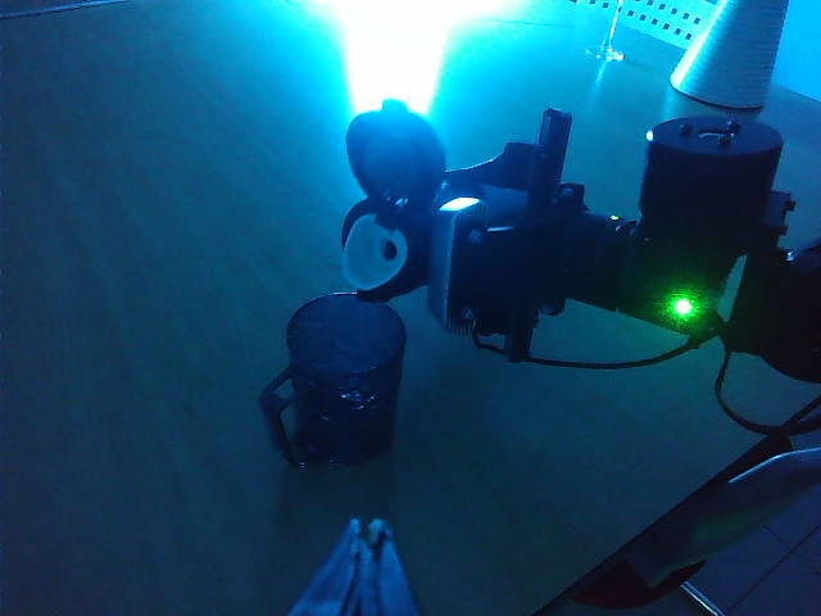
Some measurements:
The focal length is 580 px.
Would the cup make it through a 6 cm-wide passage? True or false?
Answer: false
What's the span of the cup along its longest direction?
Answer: ~12.1 cm
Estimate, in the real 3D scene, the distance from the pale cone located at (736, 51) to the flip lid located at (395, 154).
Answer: ~91.7 cm
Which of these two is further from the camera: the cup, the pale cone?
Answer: the pale cone
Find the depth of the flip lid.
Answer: ~32.2 cm
